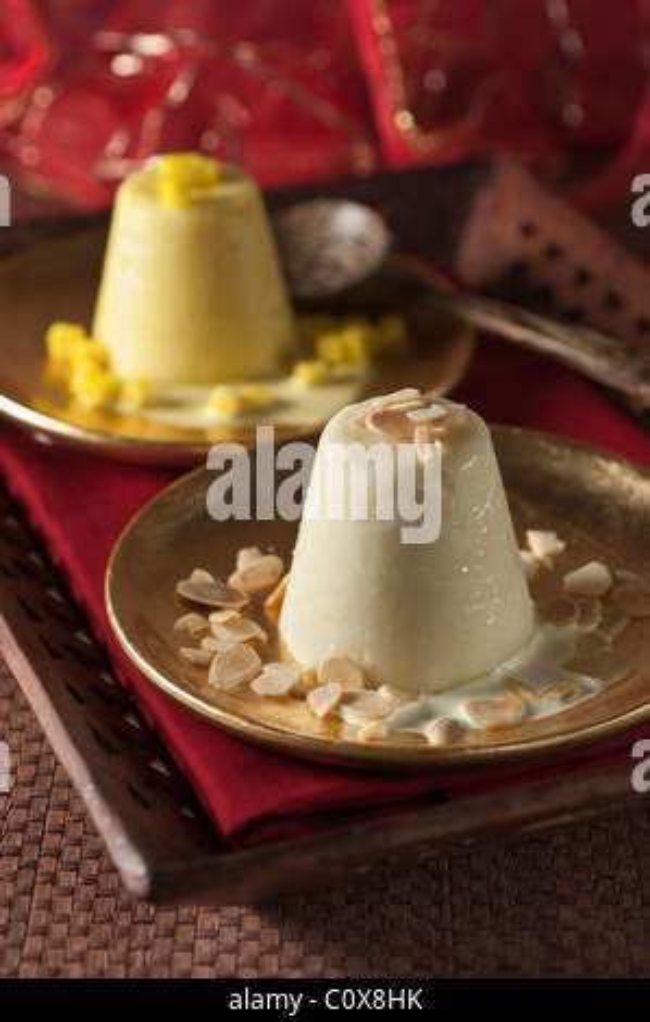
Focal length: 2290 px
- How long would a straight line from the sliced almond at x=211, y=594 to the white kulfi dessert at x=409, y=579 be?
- roughly 5.4cm
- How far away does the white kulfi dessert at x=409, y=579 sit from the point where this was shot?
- Somewhere near 50.4cm.
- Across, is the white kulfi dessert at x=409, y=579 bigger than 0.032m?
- Yes.
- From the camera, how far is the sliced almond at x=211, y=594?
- It's roughly 53.4cm from the lens.
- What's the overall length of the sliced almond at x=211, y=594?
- It measures roughly 1.6cm.
